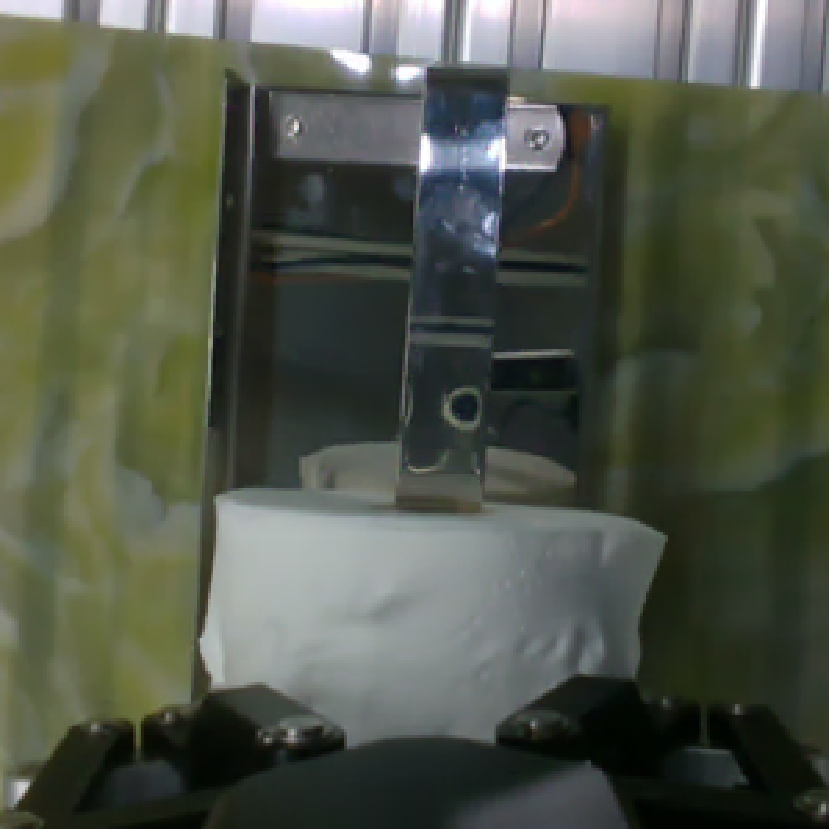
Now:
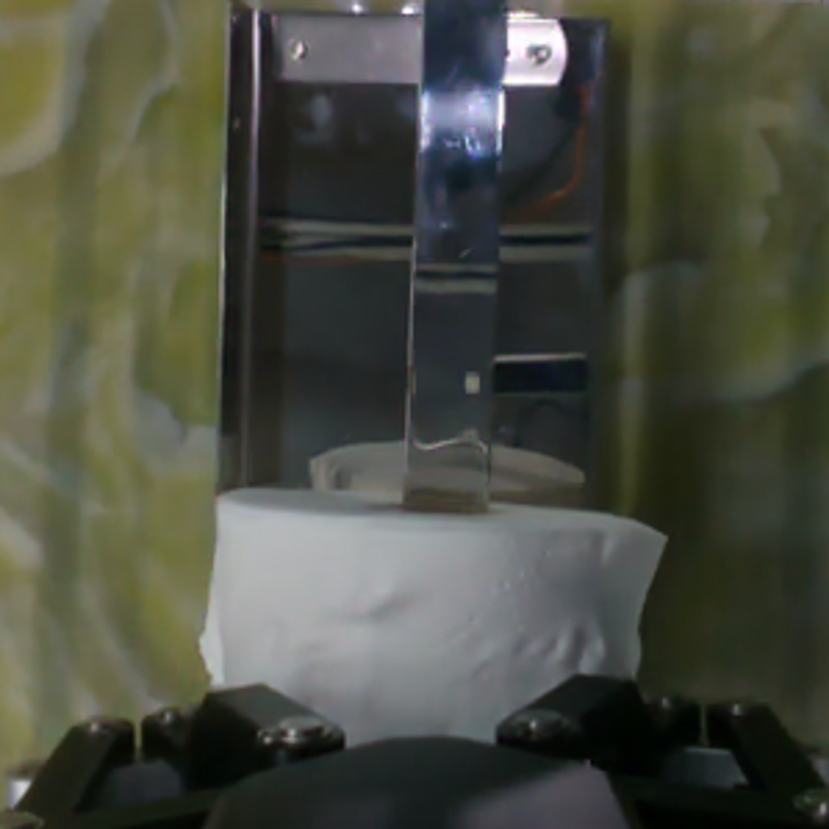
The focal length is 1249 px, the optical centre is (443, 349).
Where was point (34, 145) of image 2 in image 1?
[23, 214]
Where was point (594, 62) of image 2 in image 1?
[591, 143]
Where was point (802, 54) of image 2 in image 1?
[799, 145]
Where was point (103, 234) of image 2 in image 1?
[90, 306]
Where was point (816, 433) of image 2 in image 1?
[803, 527]
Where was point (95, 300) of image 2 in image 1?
[80, 373]
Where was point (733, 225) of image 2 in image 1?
[726, 316]
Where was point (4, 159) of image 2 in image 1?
out of view
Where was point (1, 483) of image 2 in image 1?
out of view
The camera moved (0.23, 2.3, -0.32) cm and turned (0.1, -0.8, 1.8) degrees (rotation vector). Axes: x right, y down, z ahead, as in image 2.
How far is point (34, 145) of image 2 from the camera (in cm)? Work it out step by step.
Same point in image 1: (23, 214)
Lens distortion: small
With the camera's turn undone = (23, 214) rotated by (-0.1, 0.8, -1.8) degrees = (38, 230)
Parallax in y = 230 - 145 = 85 px
Pixels from centre = 230 - 349 = -119 px
Depth = (focal length × move down - pixels from centre × move ahead) / parallax = (1249 × 2.3 - (-119) × (-0.32)) / 85 = (2872.7 - 38.08) / 85 = 2834.62 / 85 = 33.3 cm
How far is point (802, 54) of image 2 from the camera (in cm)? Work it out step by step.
Same point in image 1: (799, 145)
Lens distortion: small
With the camera's turn undone = (799, 145) rotated by (-0.1, 0.8, -1.8) degrees = (811, 135)
Parallax in y = 135 - 54 = 81 px
Pixels from centre = 135 - 349 = -214 px
Depth = (focal length × move down - pixels from centre × move ahead) / parallax = (1249 × 2.3 - (-214) × (-0.32)) / 81 = (2872.7 - 68.48) / 81 = 2804.22 / 81 = 34.6 cm
